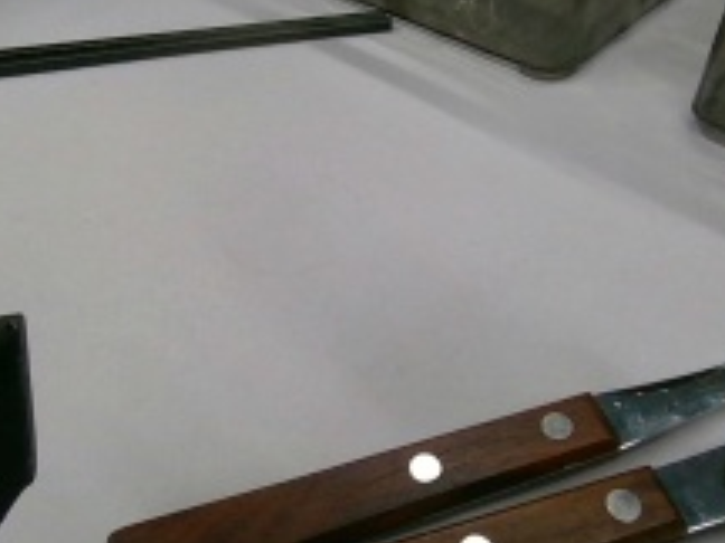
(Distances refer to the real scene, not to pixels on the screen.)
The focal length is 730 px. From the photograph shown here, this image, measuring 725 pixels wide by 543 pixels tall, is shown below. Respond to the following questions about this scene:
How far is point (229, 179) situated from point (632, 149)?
0.113 meters

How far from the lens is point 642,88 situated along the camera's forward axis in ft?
0.737

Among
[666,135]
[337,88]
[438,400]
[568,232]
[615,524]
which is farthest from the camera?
[337,88]

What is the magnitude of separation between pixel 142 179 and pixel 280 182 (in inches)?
1.68

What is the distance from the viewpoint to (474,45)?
243mm

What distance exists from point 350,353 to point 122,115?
0.415ft

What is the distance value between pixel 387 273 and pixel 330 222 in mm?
24

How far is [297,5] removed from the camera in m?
0.276

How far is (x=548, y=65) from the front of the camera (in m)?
0.228

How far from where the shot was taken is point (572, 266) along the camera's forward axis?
180 mm

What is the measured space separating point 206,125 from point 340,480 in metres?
0.136

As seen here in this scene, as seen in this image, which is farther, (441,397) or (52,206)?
(52,206)

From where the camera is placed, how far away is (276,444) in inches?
5.98

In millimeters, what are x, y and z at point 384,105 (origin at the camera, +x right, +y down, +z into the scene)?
(6, -52, 229)

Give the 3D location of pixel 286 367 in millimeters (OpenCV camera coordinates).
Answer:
(-17, 22, 165)

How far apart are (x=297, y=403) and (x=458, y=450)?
38 mm

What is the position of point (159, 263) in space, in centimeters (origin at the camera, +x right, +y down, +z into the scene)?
(-5.4, -0.2, 19.0)

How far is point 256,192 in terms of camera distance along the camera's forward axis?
20.6 cm

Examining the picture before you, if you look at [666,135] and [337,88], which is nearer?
[666,135]

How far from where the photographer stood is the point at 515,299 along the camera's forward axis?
174mm

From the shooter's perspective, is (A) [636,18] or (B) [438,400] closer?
(B) [438,400]

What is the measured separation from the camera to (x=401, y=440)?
15.1 cm

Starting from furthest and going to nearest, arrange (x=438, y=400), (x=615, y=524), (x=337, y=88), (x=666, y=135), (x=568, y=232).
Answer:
(x=337, y=88)
(x=666, y=135)
(x=568, y=232)
(x=438, y=400)
(x=615, y=524)
